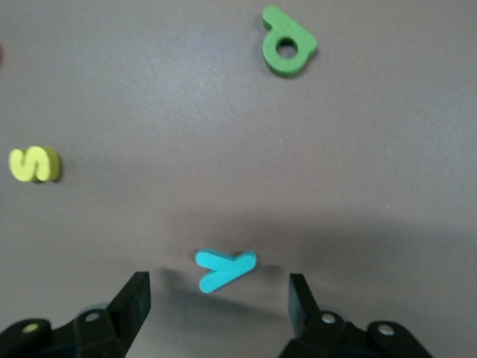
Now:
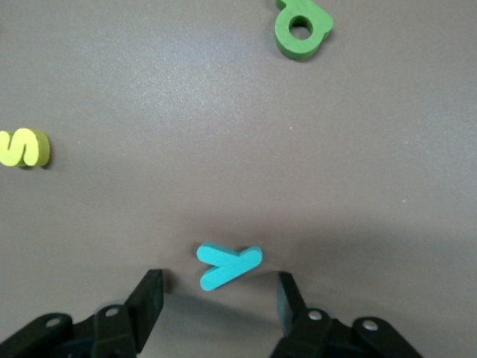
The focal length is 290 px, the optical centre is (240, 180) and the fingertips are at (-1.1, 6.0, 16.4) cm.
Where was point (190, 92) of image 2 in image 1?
[186, 109]
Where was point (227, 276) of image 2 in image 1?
[225, 279]
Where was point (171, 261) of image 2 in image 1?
[173, 263]
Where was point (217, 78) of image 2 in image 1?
[210, 96]
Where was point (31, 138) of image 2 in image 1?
[43, 155]
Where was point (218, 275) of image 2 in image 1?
[216, 278]
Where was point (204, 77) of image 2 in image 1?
[199, 95]
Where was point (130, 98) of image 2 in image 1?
[131, 116]
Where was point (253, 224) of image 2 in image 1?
[247, 231]
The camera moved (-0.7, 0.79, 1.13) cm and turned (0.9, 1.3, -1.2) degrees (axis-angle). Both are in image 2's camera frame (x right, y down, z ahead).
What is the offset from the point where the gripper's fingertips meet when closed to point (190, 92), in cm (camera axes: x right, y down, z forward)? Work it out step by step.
Same point in image 1: (186, 109)
Lens distortion: small
With the camera's turn undone = (186, 109) rotated by (-0.9, -1.3, 1.2) degrees = (181, 112)
Disparity in y = 112 - 92 = 20 px
Pixels from centre = 112 - 180 = -68 px
Depth = (focal length * move down - pixels from centre * move ahead) / disparity = (290 * 0.79 - (-68) * 1.13) / 20 = (229.1 - (-76.84)) / 20 = 305.94 / 20 = 15.3 cm
Right of the camera = (x - centre x) * depth / focal length = (190 - 240) * 15.3 / 290 = -2.6 cm
Down from the camera = (y - centre y) * depth / focal length = (92 - 180) * 15.3 / 290 = -4.6 cm
From the fingertips = (right, down, depth) - fingertips = (-2.6, -4.6, 15.3) - (-1.1, 6.0, 16.4) = (-1.5, -10.6, -1.1) cm
Between the fingers? no
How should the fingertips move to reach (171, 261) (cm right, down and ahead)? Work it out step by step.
Same point in image 1: (173, 263)
Lens distortion: small
With the camera's turn undone = (173, 263) rotated by (-0.9, -1.3, 1.2) degrees = (164, 267)
Disparity in x = 164 - 171 = -7 px, too small to triangulate
Estimated depth: about 15.5 cm
Right of the camera = (x - centre x) * depth / focal length = (171 - 240) * 15.5 / 290 = -3.7 cm
Down from the camera = (y - centre y) * depth / focal length = (261 - 180) * 15.5 / 290 = 4.3 cm
From the fingertips = (right, down, depth) - fingertips = (-3.7, 4.3, 15.5) - (-1.1, 6.0, 16.4) = (-2.6, -1.7, -0.9) cm
Between the fingers? maybe
